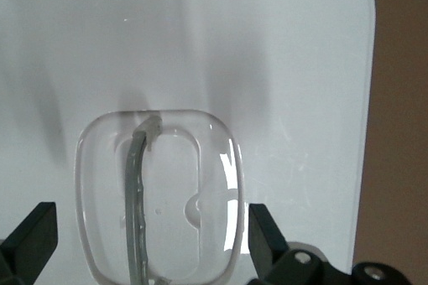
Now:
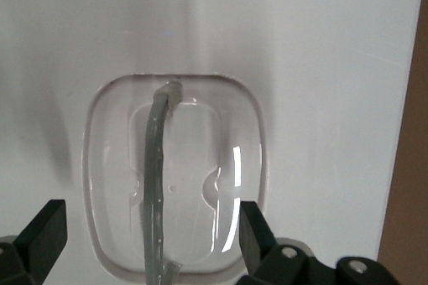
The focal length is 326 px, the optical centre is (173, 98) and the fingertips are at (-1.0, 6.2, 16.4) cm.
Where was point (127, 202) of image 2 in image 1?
[118, 225]
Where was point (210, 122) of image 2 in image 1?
[190, 151]
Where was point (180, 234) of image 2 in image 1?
[168, 252]
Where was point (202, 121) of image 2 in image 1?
[183, 150]
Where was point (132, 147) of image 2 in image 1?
[119, 175]
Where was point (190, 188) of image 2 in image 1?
[173, 210]
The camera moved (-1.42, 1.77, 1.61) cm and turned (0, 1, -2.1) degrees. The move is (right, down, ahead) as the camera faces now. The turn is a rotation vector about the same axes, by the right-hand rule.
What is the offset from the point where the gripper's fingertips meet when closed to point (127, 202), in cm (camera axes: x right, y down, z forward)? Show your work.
In image 1: (118, 225)
Lens distortion: small
Without the rotation = (118, 225) rotated by (0, -1, 2.1) degrees = (107, 223)
Parallax in y = 223 - 202 = 21 px
Pixels from centre = 223 - 98 = 125 px
Depth = (focal length × move down - pixels from centre × move ahead) / parallax = (326 × 1.77 - 125 × 1.61) / 21 = (577.02 - 201.25) / 21 = 375.77 / 21 = 17.9 cm
Right of the camera = (x - centre x) × depth / focal length = (127 - 173) × 17.9 / 326 = -2.5 cm
Down from the camera = (y - centre y) × depth / focal length = (202 - 98) × 17.9 / 326 = 5.7 cm
From the fingertips = (right, down, depth) - fingertips = (-2.5, 5.7, 17.9) - (-1.0, 6.2, 16.4) = (-1.5, -0.5, 1.5) cm
Would the fingertips close on that exact spot? no
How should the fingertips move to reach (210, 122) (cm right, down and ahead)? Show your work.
In image 1: (190, 151)
Lens distortion: small
Without the rotation = (190, 151) rotated by (0, -1, 2.1) degrees = (182, 151)
Parallax in y = 151 - 122 = 29 px
Pixels from centre = 151 - 98 = 53 px
Depth = (focal length × move down - pixels from centre × move ahead) / parallax = (326 × 1.77 - 53 × 1.61) / 29 = (577.02 - 85.33) / 29 = 491.69 / 29 = 17.0 cm
Right of the camera = (x - centre x) × depth / focal length = (210 - 173) × 17.0 / 326 = 1.9 cm
Down from the camera = (y - centre y) × depth / focal length = (122 - 98) × 17.0 / 326 = 1.3 cm
From the fingertips = (right, down, depth) - fingertips = (1.9, 1.3, 17.0) - (-1.0, 6.2, 16.4) = (2.9, -4.9, 0.6) cm
Would the fingertips close on that exact spot? no
